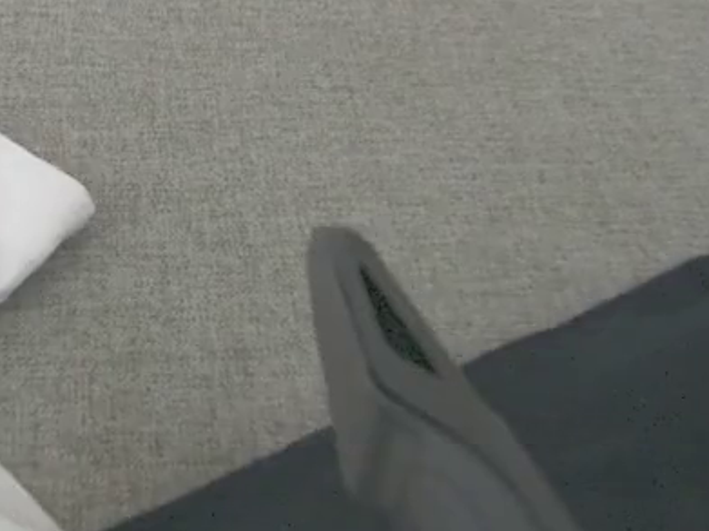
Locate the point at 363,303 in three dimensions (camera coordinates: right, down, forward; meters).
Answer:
(0.001, 0.004, 0.097)

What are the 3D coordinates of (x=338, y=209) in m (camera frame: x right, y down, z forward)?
(-0.004, -0.012, 0.193)

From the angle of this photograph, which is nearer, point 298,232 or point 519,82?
point 298,232

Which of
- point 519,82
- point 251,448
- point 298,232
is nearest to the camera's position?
point 251,448

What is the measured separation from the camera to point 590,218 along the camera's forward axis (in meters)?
0.21

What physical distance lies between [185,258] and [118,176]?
0.03 metres

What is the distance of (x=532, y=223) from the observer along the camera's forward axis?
0.669ft

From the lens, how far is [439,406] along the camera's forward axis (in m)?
0.09

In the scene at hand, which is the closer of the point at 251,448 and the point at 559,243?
the point at 251,448

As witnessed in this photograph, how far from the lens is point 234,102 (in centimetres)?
20.3

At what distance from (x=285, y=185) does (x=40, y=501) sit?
8.2 centimetres

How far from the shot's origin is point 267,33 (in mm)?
221

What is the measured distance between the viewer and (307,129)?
0.669ft

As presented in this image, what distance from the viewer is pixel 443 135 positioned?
0.700ft

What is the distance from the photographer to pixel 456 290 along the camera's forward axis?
19.0cm

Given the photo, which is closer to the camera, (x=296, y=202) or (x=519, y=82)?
(x=296, y=202)

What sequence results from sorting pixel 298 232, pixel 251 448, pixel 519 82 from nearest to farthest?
pixel 251 448, pixel 298 232, pixel 519 82

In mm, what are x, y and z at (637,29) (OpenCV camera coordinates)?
(74, -64, 255)

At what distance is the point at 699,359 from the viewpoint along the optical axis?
17.6 cm

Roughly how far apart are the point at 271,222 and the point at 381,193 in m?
0.03

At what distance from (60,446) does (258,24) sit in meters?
0.12

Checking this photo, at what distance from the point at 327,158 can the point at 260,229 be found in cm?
2.6

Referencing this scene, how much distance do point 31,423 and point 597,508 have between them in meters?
0.09
